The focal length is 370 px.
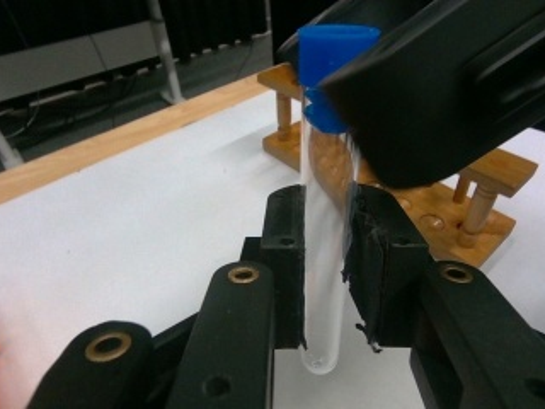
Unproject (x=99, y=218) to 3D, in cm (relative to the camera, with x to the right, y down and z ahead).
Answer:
(-15.4, 1.3, 33.8)

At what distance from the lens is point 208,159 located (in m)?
0.40

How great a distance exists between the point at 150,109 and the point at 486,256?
1851 mm

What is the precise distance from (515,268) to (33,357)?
0.34 meters

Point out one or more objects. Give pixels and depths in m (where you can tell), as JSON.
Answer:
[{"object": "clear test tube", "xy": [324, 256]}, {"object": "blue cap", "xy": [332, 65]}, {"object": "wooden stand", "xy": [443, 205], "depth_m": 0.302}]

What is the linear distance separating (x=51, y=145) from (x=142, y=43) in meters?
0.60

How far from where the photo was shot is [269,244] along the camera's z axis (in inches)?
3.01

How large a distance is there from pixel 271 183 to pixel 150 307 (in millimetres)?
159

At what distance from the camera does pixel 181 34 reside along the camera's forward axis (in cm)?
221.8

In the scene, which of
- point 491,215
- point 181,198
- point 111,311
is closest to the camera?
point 111,311

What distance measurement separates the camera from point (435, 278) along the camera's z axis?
0.219ft

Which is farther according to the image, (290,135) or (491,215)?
(290,135)

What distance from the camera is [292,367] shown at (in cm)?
22.4

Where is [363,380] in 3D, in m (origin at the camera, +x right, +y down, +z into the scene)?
(0.054, 0.104, 0.215)

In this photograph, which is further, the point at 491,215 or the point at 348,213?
the point at 491,215

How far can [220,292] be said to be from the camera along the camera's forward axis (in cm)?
6.6

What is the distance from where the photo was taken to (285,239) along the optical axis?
0.08 metres

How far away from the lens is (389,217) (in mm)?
84
